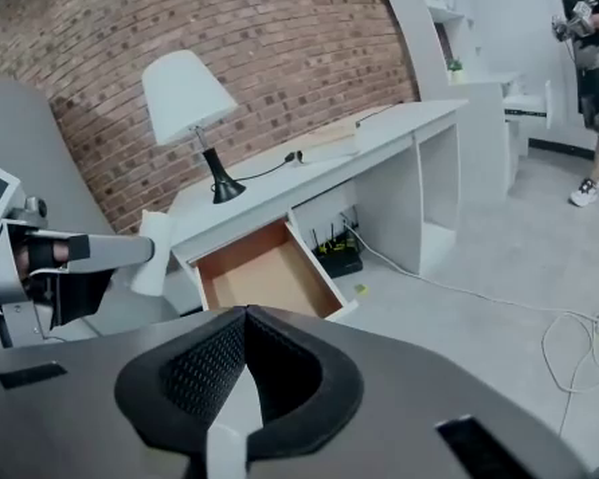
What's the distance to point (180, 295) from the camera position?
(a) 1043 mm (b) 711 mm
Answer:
(a)
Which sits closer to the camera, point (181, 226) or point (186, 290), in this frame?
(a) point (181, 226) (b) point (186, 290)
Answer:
(a)
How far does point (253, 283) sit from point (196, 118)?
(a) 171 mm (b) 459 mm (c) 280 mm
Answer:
(b)
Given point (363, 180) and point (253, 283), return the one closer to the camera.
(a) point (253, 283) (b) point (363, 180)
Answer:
(a)
